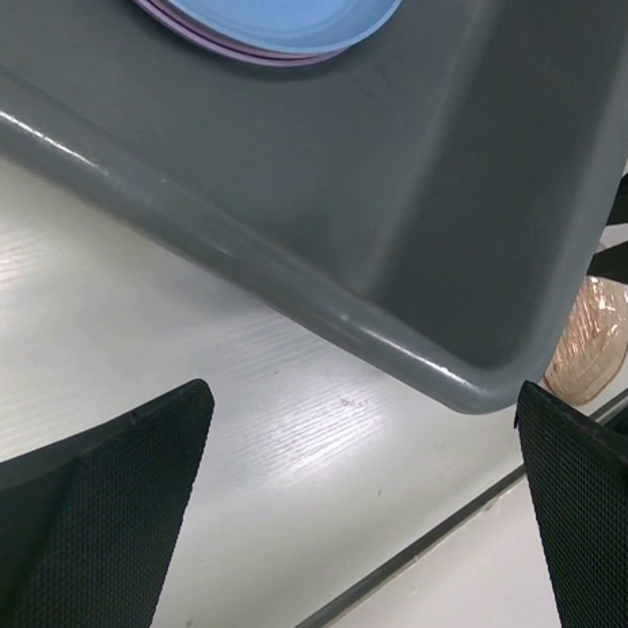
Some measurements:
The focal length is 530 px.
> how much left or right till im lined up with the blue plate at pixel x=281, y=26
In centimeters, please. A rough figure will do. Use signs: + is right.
-5
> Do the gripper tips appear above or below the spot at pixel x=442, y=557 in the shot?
above
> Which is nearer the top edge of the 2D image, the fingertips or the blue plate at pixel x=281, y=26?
the blue plate at pixel x=281, y=26
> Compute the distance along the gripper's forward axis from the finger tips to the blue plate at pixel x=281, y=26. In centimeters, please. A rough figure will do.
23
